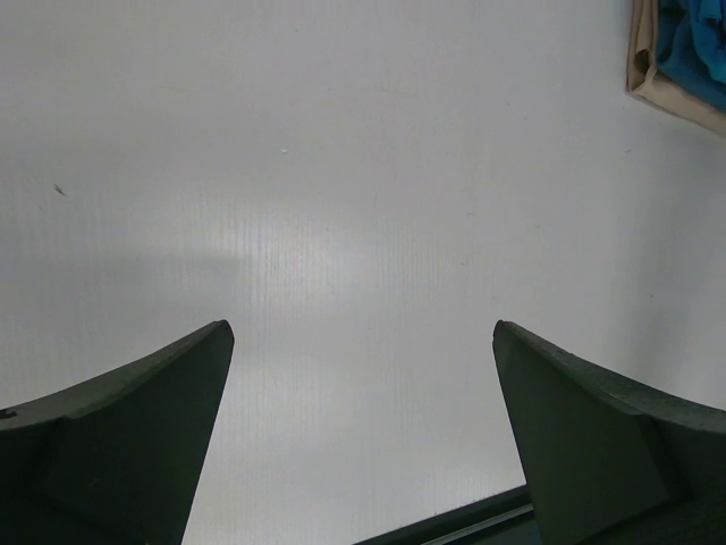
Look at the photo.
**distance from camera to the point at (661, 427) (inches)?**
2.5 inches

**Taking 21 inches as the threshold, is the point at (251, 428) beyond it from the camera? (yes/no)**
no

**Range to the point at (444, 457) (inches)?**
15.3 inches

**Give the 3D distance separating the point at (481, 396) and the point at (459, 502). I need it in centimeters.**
10.0 centimeters

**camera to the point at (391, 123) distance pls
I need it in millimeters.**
334 millimeters

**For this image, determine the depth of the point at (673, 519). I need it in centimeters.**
6.5 centimeters

